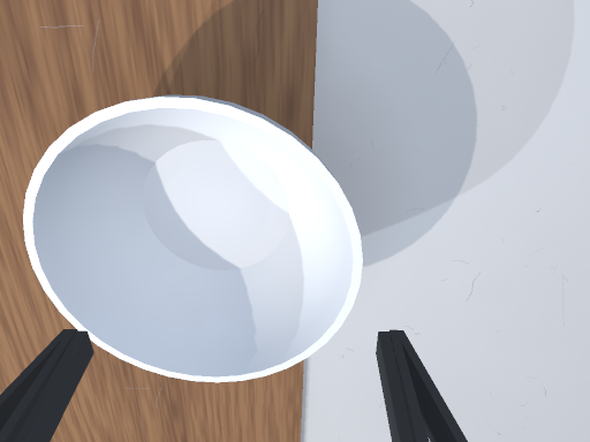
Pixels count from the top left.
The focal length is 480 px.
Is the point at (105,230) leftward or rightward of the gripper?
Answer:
That's left.
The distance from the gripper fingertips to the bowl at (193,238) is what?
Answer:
It's 10.5 cm.
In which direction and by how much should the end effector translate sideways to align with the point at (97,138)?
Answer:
5.0 cm left, approximately.
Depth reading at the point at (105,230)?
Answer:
Its depth is about 18.0 cm.
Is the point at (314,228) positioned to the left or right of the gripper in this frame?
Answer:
I'd say right.
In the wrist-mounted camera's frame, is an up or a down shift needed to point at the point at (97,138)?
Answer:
Up, in the image.
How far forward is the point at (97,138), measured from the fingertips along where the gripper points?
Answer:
7.2 cm forward.
